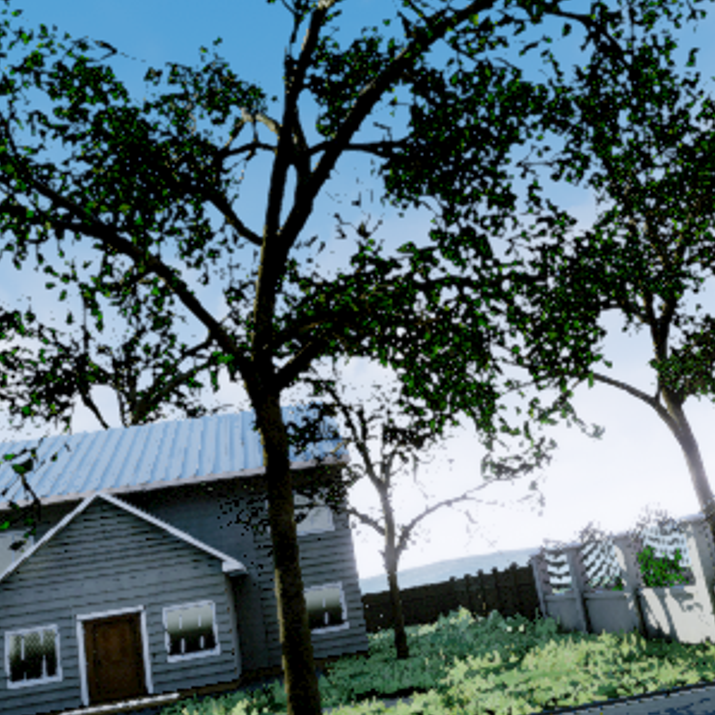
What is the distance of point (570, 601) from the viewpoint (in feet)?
70.3

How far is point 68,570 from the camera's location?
19586 millimetres

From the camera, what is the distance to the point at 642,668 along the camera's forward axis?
1283 cm

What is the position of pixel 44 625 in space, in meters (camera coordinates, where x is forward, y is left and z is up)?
(19.08, 8.09, -6.99)

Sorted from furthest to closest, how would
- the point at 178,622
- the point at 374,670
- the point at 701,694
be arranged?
the point at 178,622 → the point at 374,670 → the point at 701,694

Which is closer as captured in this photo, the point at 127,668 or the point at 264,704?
the point at 264,704

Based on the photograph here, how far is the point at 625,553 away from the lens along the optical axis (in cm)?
1759

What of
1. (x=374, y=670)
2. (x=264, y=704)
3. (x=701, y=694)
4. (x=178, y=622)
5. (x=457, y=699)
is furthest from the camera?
(x=178, y=622)

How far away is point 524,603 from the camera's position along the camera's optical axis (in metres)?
25.6

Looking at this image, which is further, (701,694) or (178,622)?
(178,622)

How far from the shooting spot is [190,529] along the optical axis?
75.7 feet

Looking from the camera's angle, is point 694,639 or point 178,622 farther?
point 178,622

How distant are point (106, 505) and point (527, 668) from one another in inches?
466

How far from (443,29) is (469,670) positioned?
11.6 m

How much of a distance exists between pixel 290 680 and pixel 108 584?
975cm

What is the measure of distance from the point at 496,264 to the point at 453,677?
773 centimetres

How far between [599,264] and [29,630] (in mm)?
16375

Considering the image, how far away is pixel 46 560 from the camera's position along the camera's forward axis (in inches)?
772

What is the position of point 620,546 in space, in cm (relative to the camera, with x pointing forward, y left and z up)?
(1765, -616, -452)

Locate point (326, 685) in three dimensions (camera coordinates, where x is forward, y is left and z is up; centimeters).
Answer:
(1588, 68, -713)

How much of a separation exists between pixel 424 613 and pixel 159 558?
1882cm

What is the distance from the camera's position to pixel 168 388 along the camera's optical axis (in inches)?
1848

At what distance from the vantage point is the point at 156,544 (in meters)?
20.0
